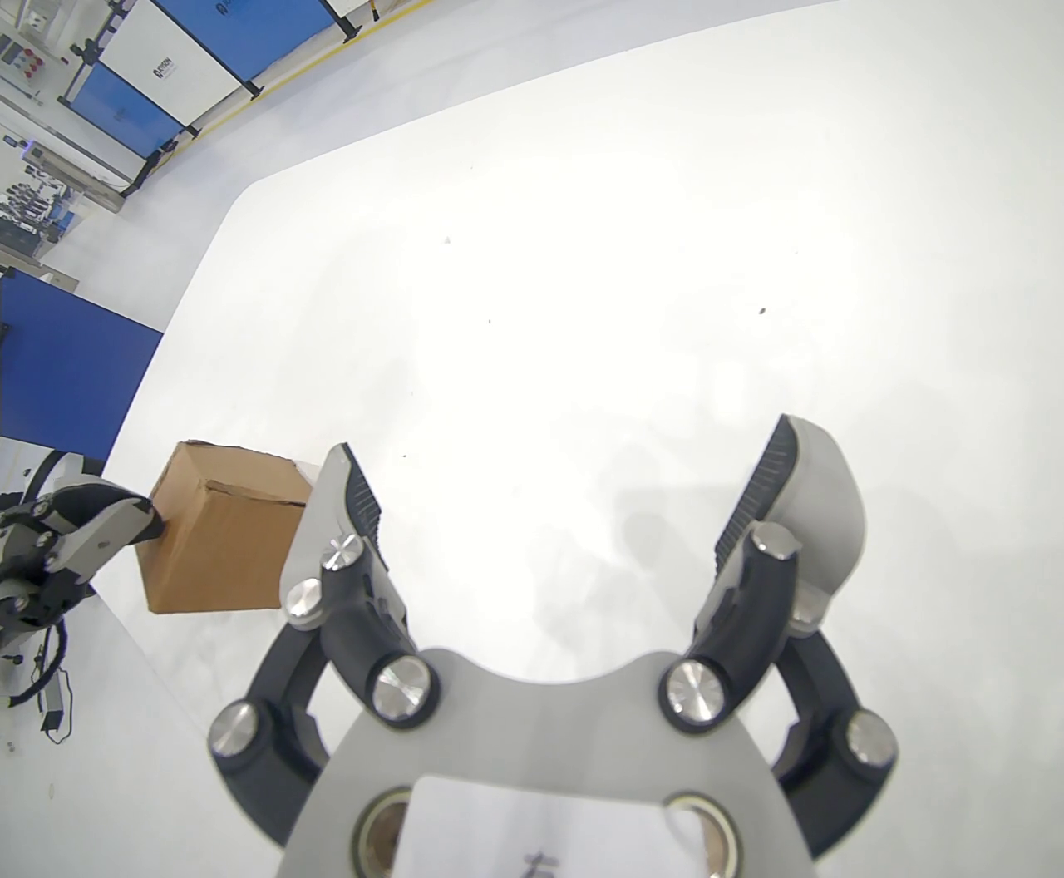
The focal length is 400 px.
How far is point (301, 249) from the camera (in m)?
0.44
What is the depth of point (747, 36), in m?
0.26
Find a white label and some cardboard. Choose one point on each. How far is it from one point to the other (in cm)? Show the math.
White label: pixel (460, 831), depth ≈ 4.7 cm
Cardboard: pixel (230, 507), depth ≈ 21.5 cm
Difference across the image ≈ 16.6 cm
Depth difference = 21.5 - 4.7 = 16.8 cm
Straight-line distance = √(difference across the image² + depth difference²) = √(16.6² + 16.8²) = 23.6 cm
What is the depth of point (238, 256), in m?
0.52
